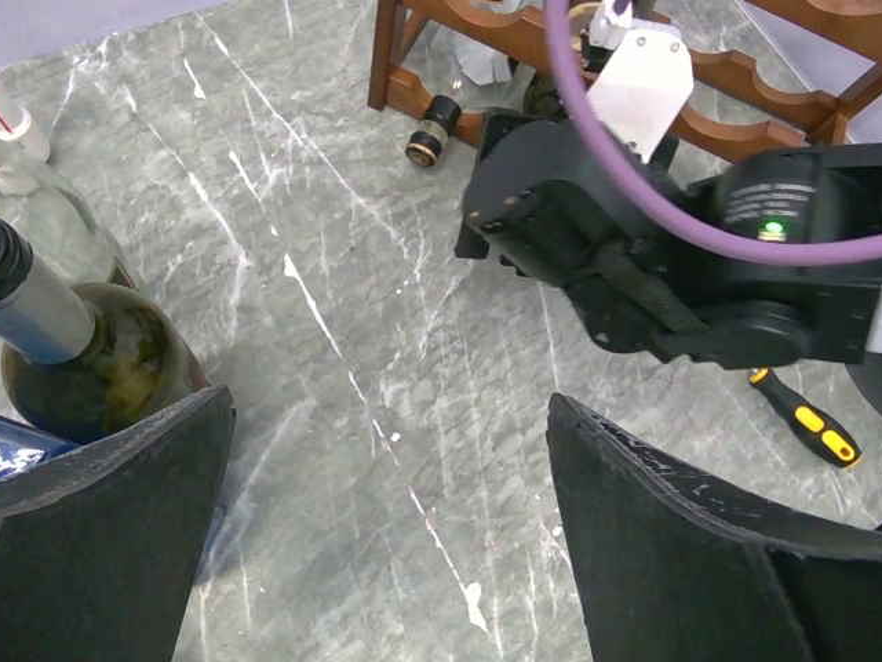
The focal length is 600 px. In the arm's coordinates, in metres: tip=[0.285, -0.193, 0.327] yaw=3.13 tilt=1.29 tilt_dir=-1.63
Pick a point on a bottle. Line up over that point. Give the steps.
Bottle: pixel (99, 364)
Going straight down, the gripper lands at: (338, 521)
Offset right in the picture ≈ -0.107 m
Offset up in the picture ≈ 0.039 m
Picture right, in the arm's axes = (cos(yaw), sin(yaw)) = (cos(3.13), sin(3.13)) = (-1.000, 0.012)
Picture up, in the arm's axes = (-sin(yaw), cos(yaw)) = (-0.012, -1.000)
Move = offset right × picture right + offset up × picture up = -0.107 × (-1.000, 0.012) + 0.039 × (-0.012, -1.000) = (0.107, -0.040) m
New position = tip + move = (0.285, -0.193) + (0.107, -0.040) = (0.392, -0.233) m
Length of the move = √(0.107² + (-0.040)²) = 0.114 m
Lined up before the move (within 0.02 m)? 0.114 ≥ 0.02, so no
